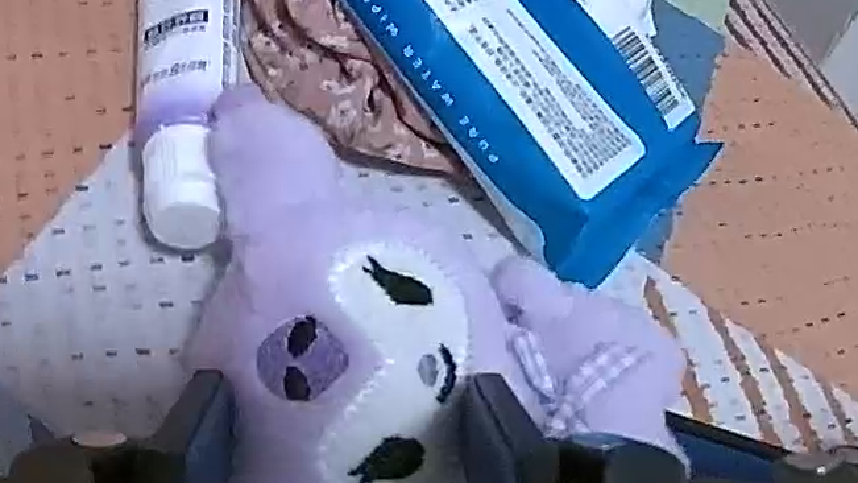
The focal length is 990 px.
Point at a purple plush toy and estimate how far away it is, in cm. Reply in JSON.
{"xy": [377, 379], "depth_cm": 14.9}
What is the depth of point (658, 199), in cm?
23.3
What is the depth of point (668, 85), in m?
0.245
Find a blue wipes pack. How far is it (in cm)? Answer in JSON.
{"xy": [485, 5], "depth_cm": 22.4}
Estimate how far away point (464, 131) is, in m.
0.218
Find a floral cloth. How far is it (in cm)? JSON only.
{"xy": [313, 57], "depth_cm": 23.4}
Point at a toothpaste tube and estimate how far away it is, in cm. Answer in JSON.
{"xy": [183, 19], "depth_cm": 22.3}
